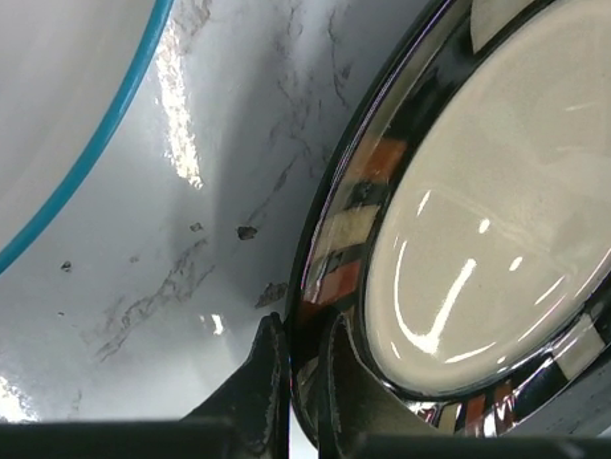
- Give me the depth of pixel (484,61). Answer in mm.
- About 143 millimeters.
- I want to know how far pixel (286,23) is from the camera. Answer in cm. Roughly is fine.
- 12 centimeters.
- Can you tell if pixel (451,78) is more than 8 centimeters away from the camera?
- yes
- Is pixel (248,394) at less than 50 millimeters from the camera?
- no
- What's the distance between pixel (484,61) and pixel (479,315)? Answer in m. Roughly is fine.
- I'd say 0.11 meters.
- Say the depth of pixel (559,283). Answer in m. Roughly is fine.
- About 0.23 meters.
